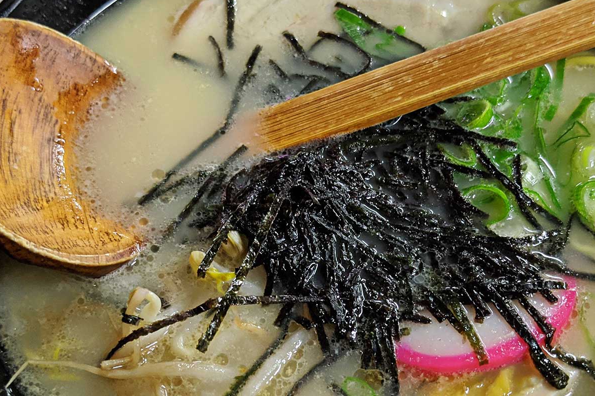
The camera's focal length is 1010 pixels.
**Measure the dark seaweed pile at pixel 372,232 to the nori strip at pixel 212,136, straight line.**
55 mm.

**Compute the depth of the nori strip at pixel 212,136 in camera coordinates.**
282 mm.

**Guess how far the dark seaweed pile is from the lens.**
261 mm.

